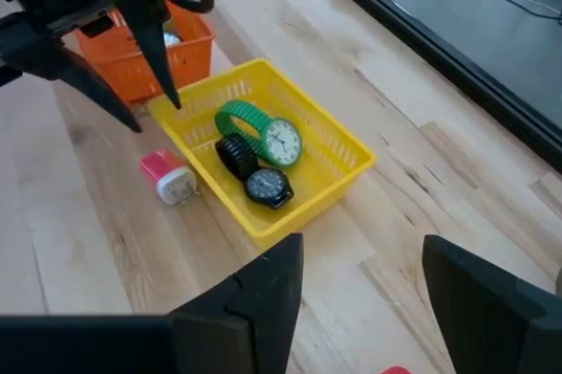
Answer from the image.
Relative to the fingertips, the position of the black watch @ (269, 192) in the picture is higher.
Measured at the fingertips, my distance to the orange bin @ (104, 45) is 42.5 cm.
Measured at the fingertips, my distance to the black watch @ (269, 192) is 18.0 cm.
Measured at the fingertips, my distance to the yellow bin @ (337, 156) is 19.0 cm.
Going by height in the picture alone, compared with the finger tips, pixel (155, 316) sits lower.
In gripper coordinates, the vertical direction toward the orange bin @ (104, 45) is up.
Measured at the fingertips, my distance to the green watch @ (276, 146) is 20.4 cm.
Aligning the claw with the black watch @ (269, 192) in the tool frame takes 6.1 cm to the left and 4.3 cm down.
